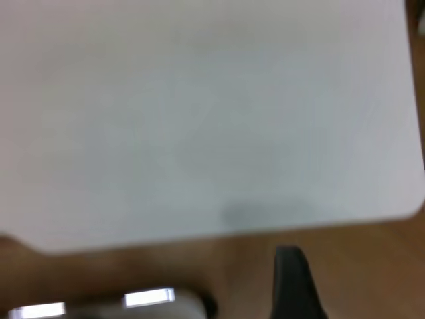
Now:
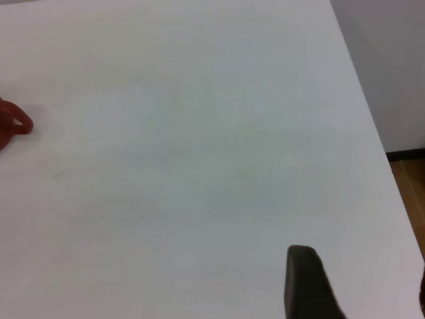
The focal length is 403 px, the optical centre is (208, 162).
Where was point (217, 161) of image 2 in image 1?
[212, 18]
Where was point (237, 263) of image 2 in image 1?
[230, 143]
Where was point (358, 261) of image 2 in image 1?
[360, 144]
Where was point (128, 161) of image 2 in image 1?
[102, 12]
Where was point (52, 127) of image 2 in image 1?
out of view
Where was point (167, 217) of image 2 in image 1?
[152, 88]
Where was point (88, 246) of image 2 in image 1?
[62, 118]
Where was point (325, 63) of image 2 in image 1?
out of view
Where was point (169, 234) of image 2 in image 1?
[155, 108]
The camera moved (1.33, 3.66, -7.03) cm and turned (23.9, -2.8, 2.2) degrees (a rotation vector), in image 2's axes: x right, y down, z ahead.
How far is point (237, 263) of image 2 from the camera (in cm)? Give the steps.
Match in image 1: (230, 143)
Lens distortion: small
With the camera's turn undone = (230, 143) rotated by (-23.9, 2.8, -2.2) degrees = (255, 317)
Parallax in y = 317 − 263 = 54 px
Pixels from centre = 317 − 162 = 155 px
Depth = (focal length × move down − pixels from centre × move ahead) / parallax = (403 × 3.66 − 155 × (-7.03)) / 54 = (1474.98 − (-1089.65)) / 54 = 2564.63 / 54 = 47.5 cm
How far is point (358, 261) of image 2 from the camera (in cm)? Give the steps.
Match in image 1: (360, 144)
Lens distortion: small
With the camera's turn undone = (360, 144) rotated by (-23.9, 2.8, -2.2) degrees = (397, 314)
Parallax in y = 314 − 261 = 53 px
Pixels from centre = 314 − 162 = 152 px
Depth = (focal length × move down − pixels from centre × move ahead) / parallax = (403 × 3.66 − 152 × (-7.03)) / 53 = (1474.98 − (-1068.56)) / 53 = 2543.54 / 53 = 48.0 cm
